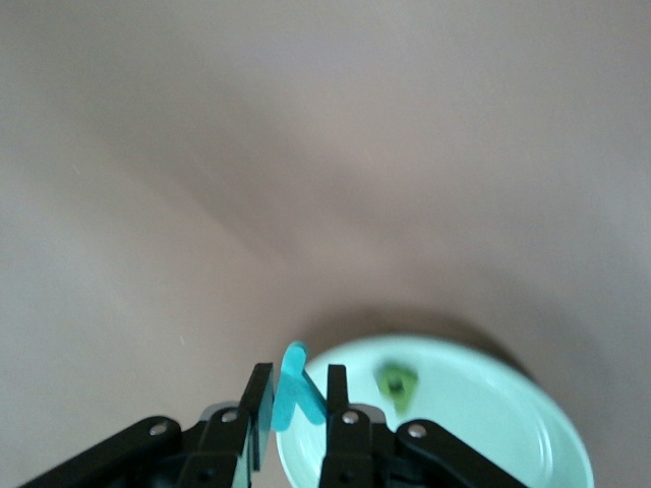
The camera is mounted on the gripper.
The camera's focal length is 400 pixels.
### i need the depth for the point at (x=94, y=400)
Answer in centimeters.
It's roughly 36.8 centimeters from the lens.

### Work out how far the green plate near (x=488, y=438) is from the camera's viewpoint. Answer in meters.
Looks like 0.253 meters.

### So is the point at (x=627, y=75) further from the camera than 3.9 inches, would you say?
yep

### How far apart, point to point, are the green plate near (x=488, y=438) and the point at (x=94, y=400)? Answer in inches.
Roughly 13.6 inches in a straight line.

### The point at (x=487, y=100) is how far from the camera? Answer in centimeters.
It's roughly 19.1 centimeters from the lens.

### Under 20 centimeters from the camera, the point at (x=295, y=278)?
nope

